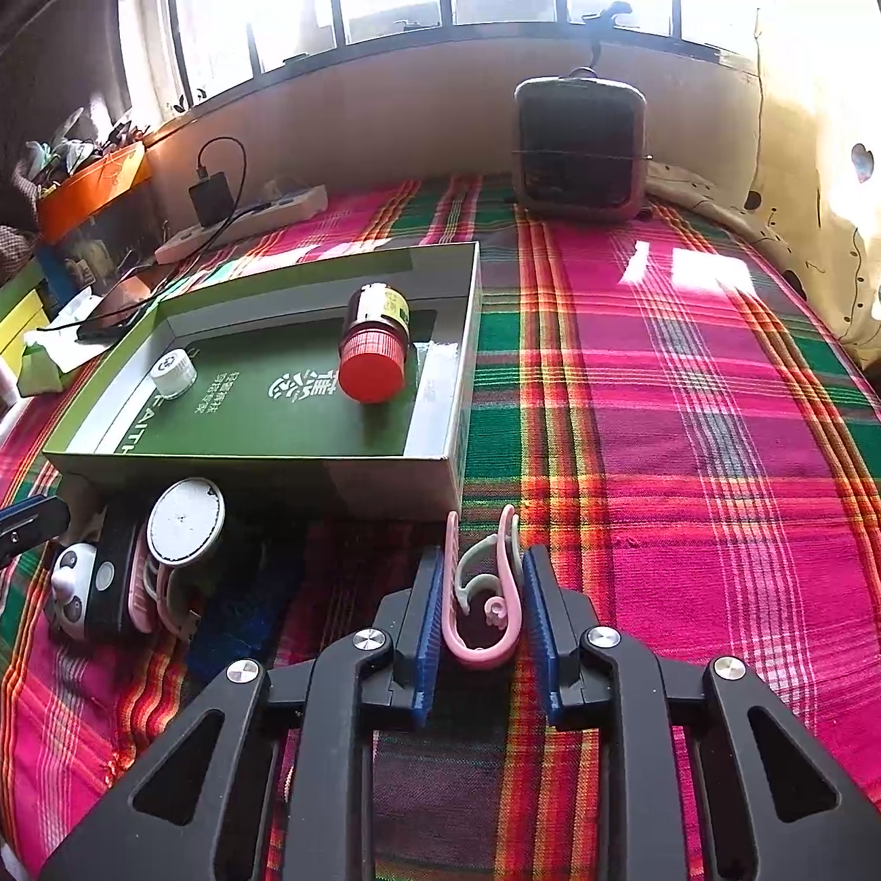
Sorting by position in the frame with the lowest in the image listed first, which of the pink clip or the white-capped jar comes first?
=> the pink clip
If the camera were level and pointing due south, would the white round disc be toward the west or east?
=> east
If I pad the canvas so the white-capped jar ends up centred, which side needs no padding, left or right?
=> right
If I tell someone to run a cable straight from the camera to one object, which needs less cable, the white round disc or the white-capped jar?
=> the white round disc
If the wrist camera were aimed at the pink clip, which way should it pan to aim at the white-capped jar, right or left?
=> left
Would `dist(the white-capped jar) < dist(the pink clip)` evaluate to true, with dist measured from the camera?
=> no
